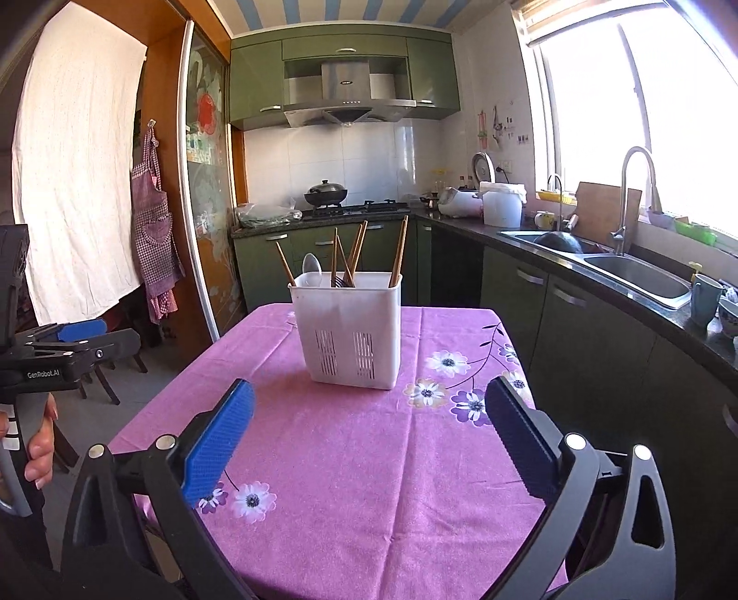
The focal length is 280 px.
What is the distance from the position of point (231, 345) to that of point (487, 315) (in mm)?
551

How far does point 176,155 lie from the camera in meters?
1.012

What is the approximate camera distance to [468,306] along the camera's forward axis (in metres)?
1.315

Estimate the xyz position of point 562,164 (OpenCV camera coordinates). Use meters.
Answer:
(1.131, -0.807, 1.200)

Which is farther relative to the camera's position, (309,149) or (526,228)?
(309,149)

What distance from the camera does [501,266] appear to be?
0.971 metres

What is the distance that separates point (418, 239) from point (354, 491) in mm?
1825

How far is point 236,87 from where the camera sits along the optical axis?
1.459 m

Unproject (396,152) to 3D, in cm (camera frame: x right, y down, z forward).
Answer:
(26.1, -131.2, 219.8)

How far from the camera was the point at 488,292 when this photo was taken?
1099mm

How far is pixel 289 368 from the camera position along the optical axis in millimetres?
460

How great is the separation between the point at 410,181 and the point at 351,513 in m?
2.478

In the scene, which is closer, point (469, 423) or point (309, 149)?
point (469, 423)

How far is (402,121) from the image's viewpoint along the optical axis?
2.096 meters

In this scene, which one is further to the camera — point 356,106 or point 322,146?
point 322,146

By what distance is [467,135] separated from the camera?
5.919 feet

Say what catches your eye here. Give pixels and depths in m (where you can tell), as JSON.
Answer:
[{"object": "metal spoon", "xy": [312, 268], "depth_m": 0.408}, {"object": "sink", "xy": [637, 273]}]

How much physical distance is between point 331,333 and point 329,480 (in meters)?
0.187
